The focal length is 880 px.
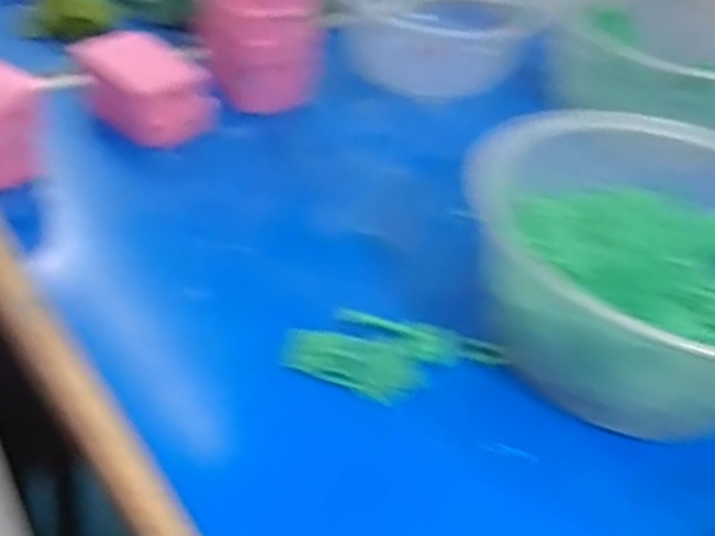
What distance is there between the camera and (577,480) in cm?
37.6

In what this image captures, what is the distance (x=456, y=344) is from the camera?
1.390 ft

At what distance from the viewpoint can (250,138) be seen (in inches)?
21.08

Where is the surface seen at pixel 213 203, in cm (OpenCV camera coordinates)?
(-8.2, -3.6, 48.5)

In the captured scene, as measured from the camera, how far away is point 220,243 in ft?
1.488

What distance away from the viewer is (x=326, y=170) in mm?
523

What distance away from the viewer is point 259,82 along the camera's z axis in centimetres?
54.1

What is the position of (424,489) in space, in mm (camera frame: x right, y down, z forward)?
(25, 90, 365)

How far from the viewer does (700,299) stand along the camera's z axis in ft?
1.360

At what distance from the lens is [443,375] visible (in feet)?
1.335

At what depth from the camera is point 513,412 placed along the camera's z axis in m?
0.399

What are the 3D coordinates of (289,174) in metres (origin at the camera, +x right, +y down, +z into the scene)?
(-0.042, -0.055, 0.516)

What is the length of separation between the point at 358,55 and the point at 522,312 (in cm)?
30.5

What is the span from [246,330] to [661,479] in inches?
7.19
